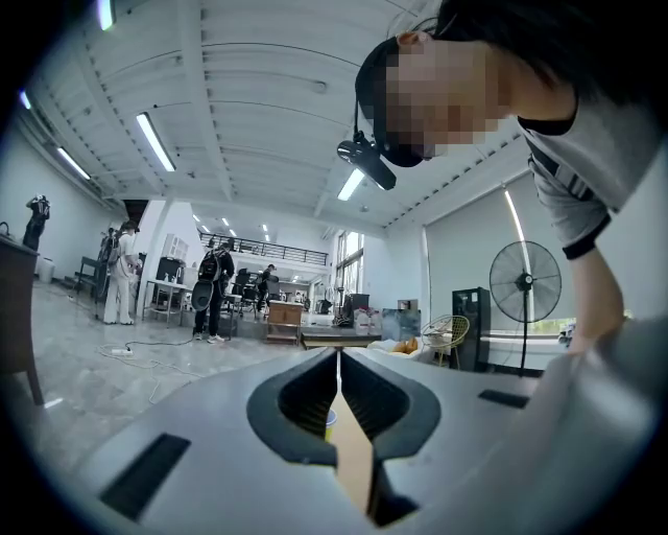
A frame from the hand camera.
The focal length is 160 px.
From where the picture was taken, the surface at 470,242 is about 213 cm away.
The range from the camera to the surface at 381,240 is 427 cm.
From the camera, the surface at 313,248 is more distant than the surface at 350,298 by 263 cm.
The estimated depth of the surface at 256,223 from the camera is 574 cm.
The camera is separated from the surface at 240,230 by 617 cm.
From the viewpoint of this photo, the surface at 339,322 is 354 cm away.
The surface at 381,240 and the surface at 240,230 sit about 588 cm from each other.
